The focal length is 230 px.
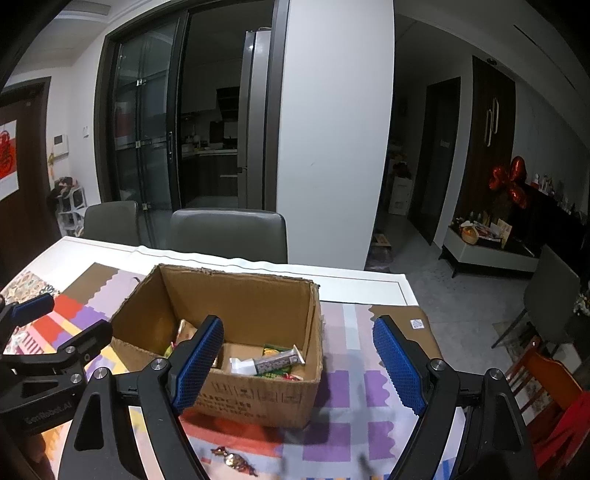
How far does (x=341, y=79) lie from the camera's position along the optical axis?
924 millimetres

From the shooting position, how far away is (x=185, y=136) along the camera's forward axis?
3.15 metres

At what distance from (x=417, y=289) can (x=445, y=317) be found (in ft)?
1.21

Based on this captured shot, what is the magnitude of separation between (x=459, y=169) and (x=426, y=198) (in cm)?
86.1

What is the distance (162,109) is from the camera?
44.75 inches

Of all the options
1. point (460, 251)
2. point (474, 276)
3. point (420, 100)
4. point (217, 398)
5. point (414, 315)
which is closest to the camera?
point (217, 398)

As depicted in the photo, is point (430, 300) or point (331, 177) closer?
point (331, 177)

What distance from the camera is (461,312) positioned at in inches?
57.16

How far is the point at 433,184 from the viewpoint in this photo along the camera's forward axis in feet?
8.05

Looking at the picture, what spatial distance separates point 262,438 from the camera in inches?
8.84

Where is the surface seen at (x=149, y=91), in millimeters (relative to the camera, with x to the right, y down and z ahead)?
(-1075, -1171, 1045)

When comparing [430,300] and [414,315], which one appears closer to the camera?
[414,315]

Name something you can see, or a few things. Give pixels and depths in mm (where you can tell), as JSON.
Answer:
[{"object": "orange wooden chair", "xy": [542, 377]}, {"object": "open cardboard box", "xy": [240, 295], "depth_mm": 306}, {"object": "brown-red wrapped candy", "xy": [235, 459]}, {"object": "grey patterned bar", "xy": [280, 363], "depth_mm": 301}]

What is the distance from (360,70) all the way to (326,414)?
138.2 centimetres

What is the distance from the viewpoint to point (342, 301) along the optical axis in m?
0.48

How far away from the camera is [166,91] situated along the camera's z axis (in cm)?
106.7

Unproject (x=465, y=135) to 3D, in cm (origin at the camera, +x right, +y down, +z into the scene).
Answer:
(170.0, -121.1, 161.8)

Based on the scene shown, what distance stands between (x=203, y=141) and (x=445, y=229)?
3776 millimetres
